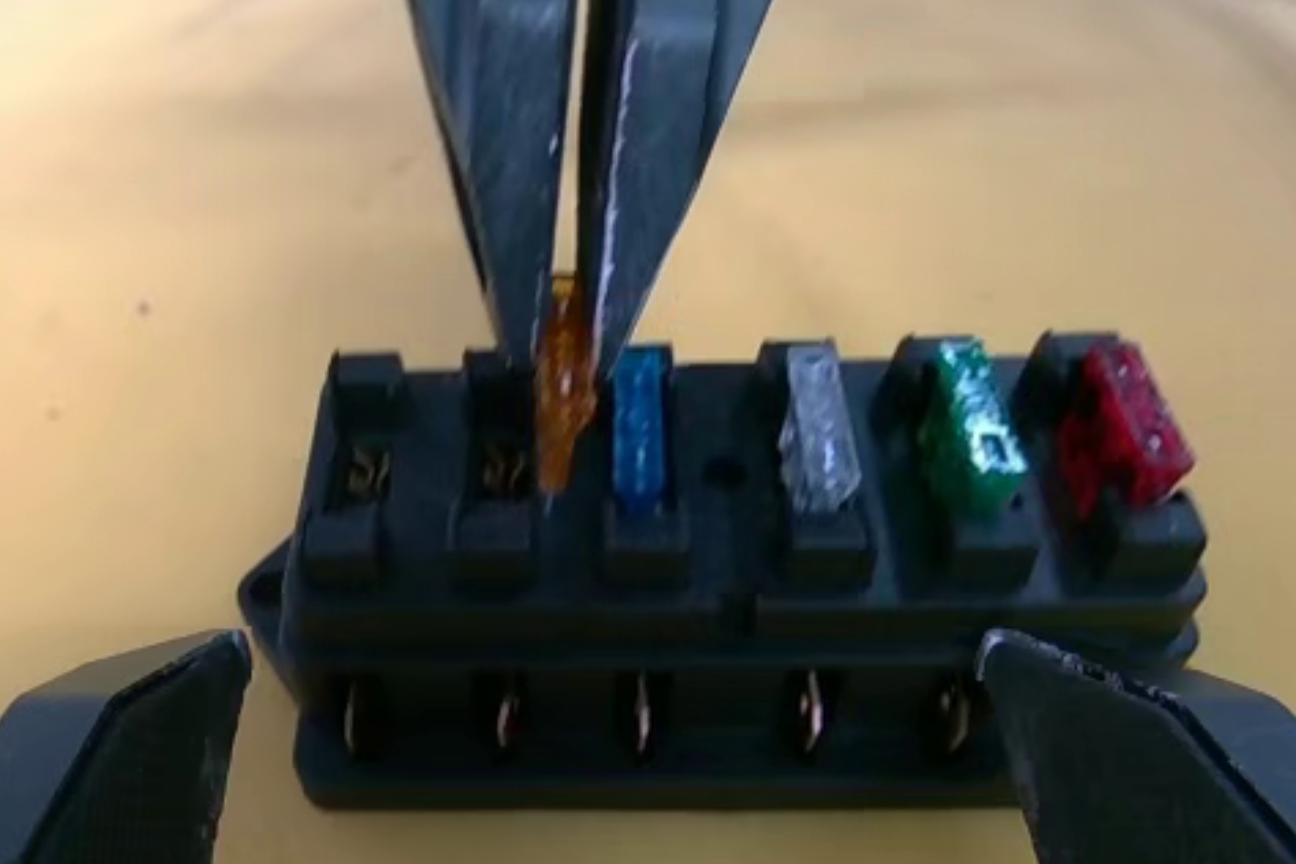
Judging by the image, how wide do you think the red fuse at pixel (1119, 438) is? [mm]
12
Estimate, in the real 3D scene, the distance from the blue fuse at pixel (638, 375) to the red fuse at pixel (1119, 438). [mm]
49
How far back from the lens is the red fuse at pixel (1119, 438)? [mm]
107
